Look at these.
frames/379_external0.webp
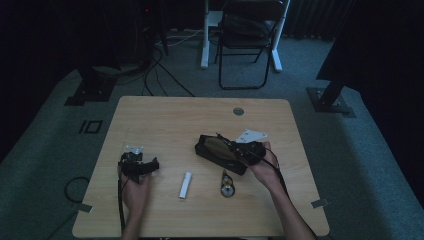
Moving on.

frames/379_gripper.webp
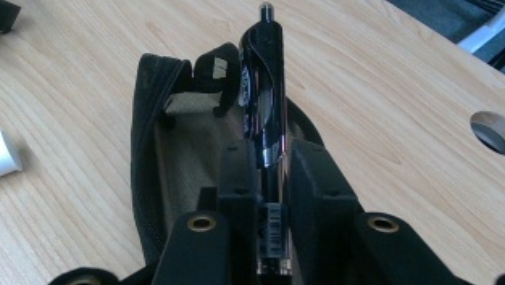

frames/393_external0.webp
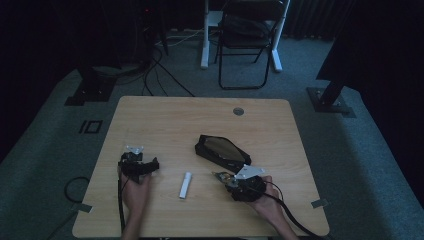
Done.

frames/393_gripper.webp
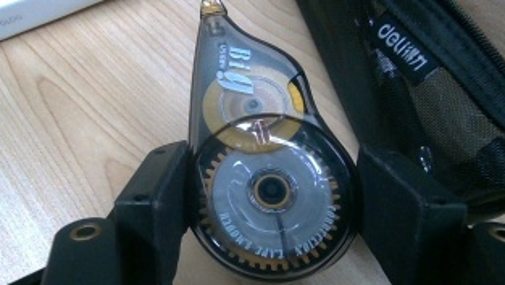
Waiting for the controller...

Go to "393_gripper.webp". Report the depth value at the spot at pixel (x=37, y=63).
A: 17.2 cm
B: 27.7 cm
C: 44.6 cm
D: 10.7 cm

A

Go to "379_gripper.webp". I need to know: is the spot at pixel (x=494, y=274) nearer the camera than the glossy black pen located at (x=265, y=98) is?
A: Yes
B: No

B

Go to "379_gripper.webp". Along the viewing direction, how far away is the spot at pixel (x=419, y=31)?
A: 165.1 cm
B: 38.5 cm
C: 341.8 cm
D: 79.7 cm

B

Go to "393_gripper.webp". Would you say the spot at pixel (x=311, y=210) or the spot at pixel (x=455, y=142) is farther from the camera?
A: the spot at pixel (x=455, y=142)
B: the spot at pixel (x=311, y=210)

A

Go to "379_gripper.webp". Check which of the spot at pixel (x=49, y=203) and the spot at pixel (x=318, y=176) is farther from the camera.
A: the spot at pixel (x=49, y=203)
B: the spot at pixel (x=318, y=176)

A

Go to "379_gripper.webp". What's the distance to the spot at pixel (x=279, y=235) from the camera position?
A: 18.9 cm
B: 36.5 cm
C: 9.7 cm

C

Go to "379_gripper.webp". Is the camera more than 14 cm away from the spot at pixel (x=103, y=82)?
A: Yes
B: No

A

